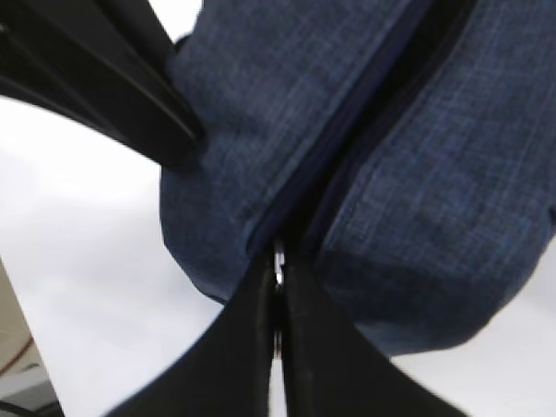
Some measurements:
> How far back is the spot at pixel x=88, y=163 relative to the spot at pixel x=172, y=345, as seen by the camera? Answer in a sentence.
Taking the spot at pixel x=172, y=345 as the reference, the spot at pixel x=88, y=163 is farther away by 5 cm.
> How far off is the spot at pixel x=75, y=208 from whoever took this picture? Answer in a sentence.
The depth of the spot at pixel x=75, y=208 is 35 cm.
> Give the depth of the spot at pixel x=88, y=188 relative to the camera. Answer in a sentence.
Looking through the camera, the spot at pixel x=88, y=188 is about 36 cm away.
> Could you check if the spot at pixel x=49, y=206 is closer to the camera than 20 cm? Yes or no?
no
> please estimate depth for the spot at pixel x=159, y=236
Answer in a sentence.
The distance between the lens and the spot at pixel x=159, y=236 is 33 cm.
> Tell me the distance from the viewpoint to the spot at pixel x=34, y=285. Answer in a sentence.
The z-distance from the camera to the spot at pixel x=34, y=285 is 33 cm.
